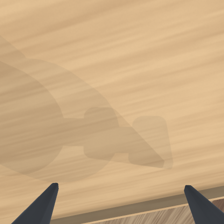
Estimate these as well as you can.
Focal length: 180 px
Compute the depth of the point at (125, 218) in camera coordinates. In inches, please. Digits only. 6
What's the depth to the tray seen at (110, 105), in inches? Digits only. 4
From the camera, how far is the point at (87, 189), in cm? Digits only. 14
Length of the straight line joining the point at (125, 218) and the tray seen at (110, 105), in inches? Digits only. 4
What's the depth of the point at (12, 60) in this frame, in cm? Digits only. 10
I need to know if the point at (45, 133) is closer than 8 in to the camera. yes
